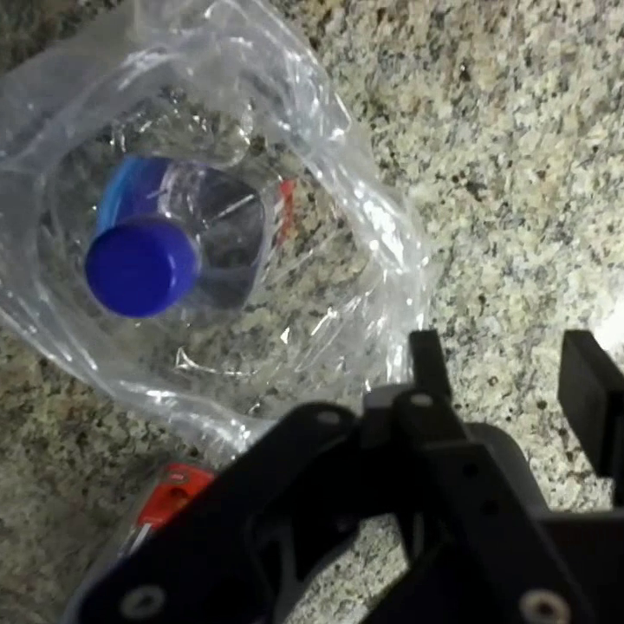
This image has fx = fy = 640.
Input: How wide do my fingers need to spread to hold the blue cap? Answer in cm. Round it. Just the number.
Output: 3
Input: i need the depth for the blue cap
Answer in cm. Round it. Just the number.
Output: 20
